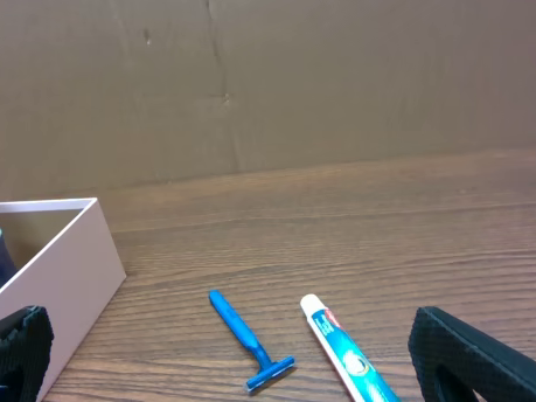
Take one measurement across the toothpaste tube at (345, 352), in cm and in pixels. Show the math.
Actual size ≈ 2.1 cm
Edge pixels: (332, 363), (355, 345)
Size in the image = √((355 − 332)² + (363 − 345)²) = 29 px
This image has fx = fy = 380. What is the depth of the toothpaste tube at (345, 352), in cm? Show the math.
Distance from the camera = focal length × actual size ÷ size in the image = 380 × 2.1 ÷ 29 = 27.5 cm
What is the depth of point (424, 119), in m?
0.57
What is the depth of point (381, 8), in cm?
50.8
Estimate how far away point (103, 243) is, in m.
0.40
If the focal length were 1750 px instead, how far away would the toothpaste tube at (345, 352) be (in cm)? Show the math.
Distance from the camera = focal length × actual size ÷ size in the image = 1750 × 2.1 ÷ 29 = 126.7 cm
